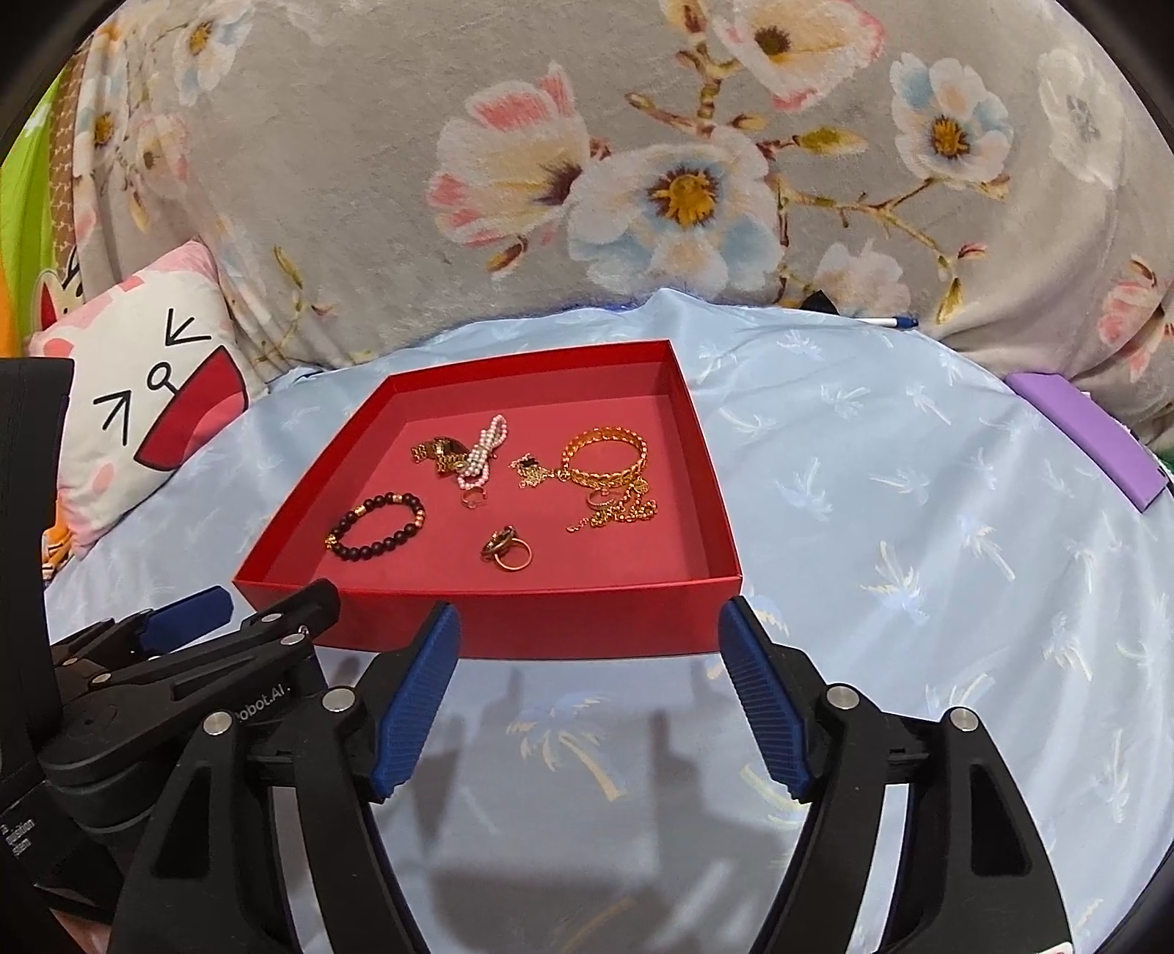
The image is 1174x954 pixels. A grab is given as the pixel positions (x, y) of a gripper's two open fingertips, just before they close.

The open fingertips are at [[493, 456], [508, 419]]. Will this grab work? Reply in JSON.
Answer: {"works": false, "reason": "finger_hits_object"}

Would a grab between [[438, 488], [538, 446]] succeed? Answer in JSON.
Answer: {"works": false, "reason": "slips"}

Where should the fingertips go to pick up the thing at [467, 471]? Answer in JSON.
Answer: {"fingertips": [[429, 467], [521, 429]]}

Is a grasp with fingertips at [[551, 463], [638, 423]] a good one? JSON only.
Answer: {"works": false, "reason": "slips"}

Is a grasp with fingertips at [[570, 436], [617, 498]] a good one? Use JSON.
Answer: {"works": true}

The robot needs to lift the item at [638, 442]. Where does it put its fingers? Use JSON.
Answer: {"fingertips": [[572, 498], [641, 429]]}

